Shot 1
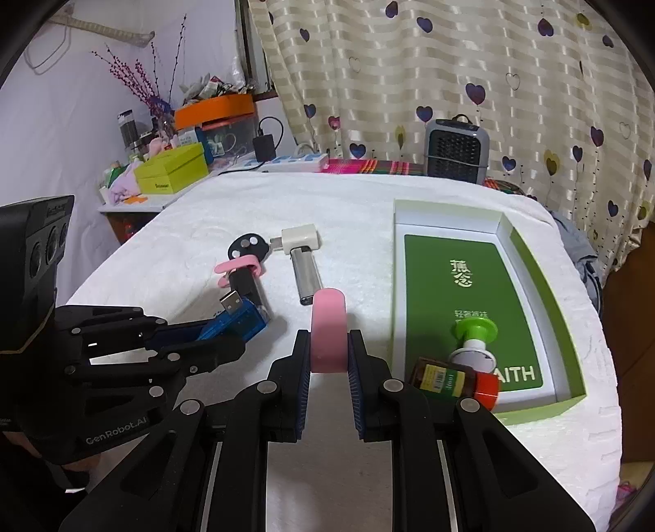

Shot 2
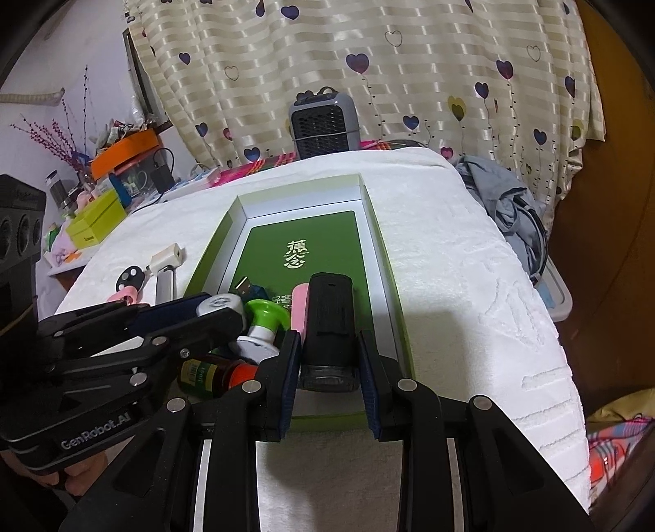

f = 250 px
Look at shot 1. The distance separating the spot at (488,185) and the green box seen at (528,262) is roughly 0.326 m.
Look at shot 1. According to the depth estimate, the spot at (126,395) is 0.069 m from the camera.
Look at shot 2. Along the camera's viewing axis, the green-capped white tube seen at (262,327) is 0.144 m out.
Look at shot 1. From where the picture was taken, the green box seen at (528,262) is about 0.190 m away.
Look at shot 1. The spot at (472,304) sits 0.197 m from the camera.
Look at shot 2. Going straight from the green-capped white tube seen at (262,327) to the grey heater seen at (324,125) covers 0.345 m.
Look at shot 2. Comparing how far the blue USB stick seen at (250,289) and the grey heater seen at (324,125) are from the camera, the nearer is the blue USB stick.
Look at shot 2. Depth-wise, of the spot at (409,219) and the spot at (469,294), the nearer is the spot at (469,294).
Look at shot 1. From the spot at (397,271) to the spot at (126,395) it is 0.233 m.
